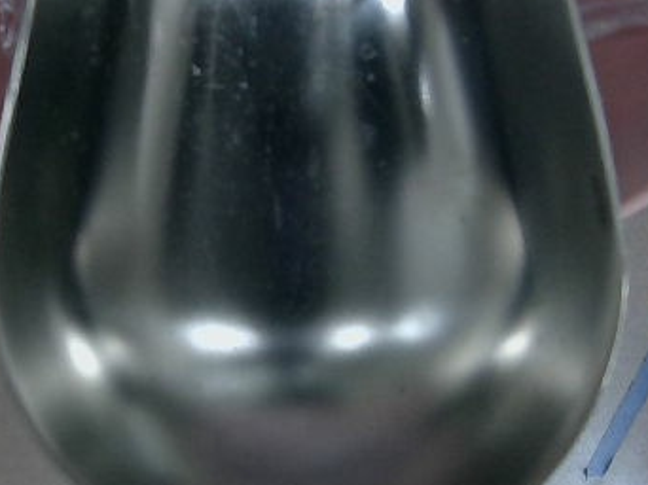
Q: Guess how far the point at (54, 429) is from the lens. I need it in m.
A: It's about 0.122 meters away.
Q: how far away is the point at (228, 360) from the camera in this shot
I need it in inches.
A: The camera is 5.2 inches from the point at (228, 360).
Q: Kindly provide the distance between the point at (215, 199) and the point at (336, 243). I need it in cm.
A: Roughly 2.0 centimeters in a straight line.
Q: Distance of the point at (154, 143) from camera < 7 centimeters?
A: no
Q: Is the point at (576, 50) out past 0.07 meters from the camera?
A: yes
